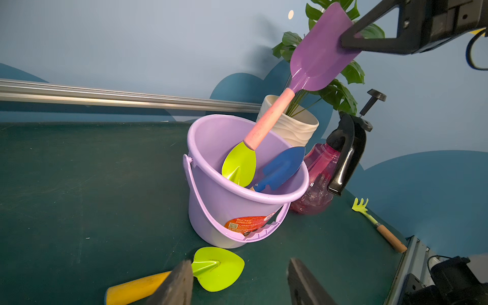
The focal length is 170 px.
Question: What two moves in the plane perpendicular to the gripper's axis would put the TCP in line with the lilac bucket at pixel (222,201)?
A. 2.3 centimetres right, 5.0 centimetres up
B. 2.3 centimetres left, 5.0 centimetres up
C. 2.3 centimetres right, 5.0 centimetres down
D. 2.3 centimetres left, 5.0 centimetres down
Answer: D

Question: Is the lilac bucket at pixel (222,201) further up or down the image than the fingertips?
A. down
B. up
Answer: B

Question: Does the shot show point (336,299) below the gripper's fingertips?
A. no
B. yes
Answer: B

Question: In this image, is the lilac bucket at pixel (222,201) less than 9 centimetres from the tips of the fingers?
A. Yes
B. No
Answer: B

